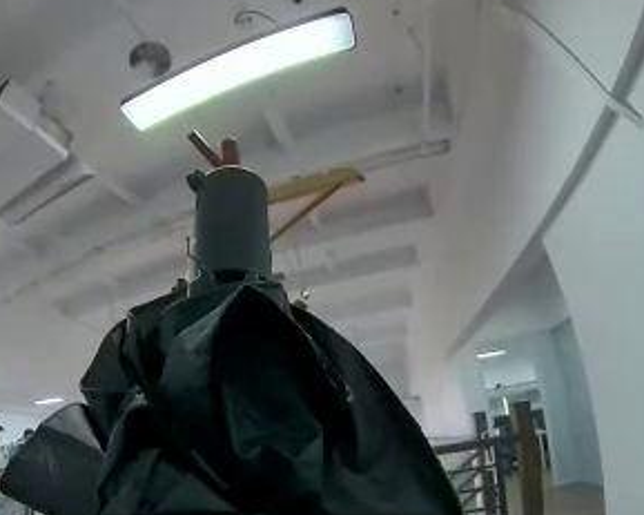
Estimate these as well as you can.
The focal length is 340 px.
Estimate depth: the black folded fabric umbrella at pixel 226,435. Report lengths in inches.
3.1 inches

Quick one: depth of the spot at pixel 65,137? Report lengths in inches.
62.8 inches

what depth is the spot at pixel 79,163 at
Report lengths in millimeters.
1628 millimeters

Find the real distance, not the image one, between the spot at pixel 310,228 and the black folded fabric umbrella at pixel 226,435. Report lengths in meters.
3.778 meters

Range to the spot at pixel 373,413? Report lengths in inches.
3.9 inches

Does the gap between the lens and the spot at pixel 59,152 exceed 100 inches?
No

